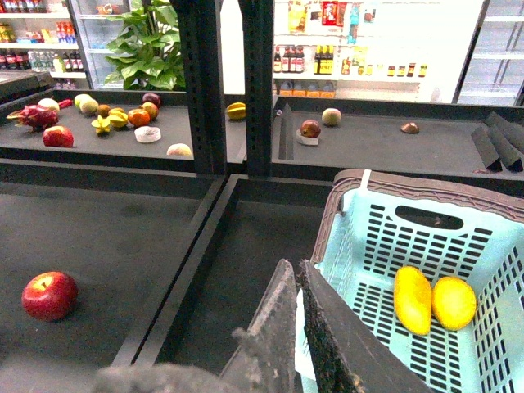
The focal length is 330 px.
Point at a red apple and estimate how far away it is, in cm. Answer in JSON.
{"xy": [50, 295], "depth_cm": 55.8}
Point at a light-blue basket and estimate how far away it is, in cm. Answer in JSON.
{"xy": [368, 237], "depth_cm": 62.2}
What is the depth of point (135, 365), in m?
0.458
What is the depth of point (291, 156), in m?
1.182
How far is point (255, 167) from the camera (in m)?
0.911
